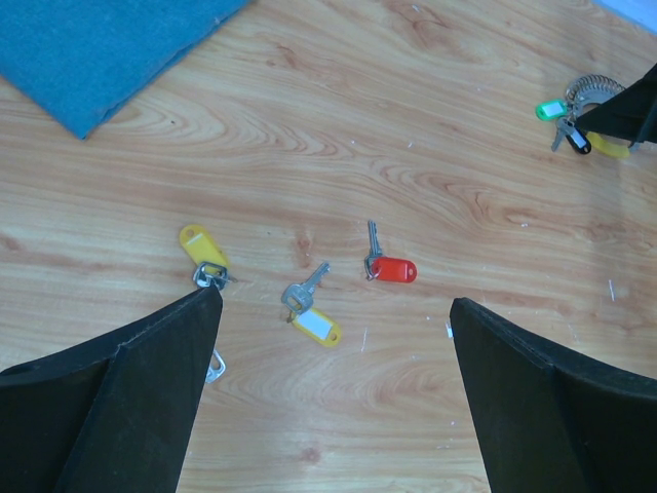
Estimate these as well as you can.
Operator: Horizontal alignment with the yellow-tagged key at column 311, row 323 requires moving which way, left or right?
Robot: left
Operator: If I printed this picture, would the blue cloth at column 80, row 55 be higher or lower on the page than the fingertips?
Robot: higher
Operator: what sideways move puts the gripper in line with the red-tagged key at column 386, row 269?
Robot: right by 0.045 m
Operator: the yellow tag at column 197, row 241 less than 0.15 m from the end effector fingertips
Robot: no
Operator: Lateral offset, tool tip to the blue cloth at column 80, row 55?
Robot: left by 0.189 m
